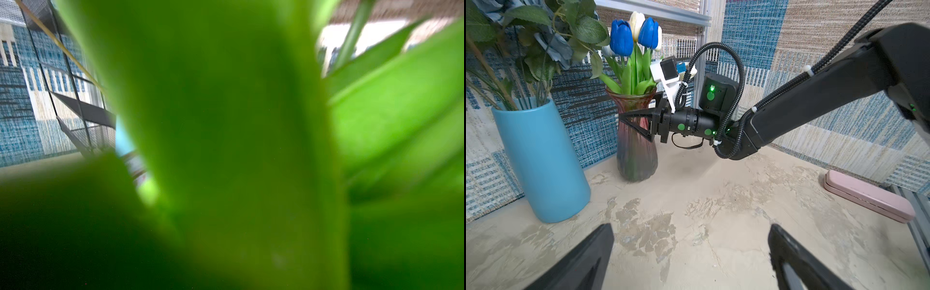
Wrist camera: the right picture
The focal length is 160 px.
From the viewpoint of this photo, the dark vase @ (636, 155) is 37.5 centimeters away.
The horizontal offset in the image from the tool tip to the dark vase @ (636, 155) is 11.7 centimeters to the left.
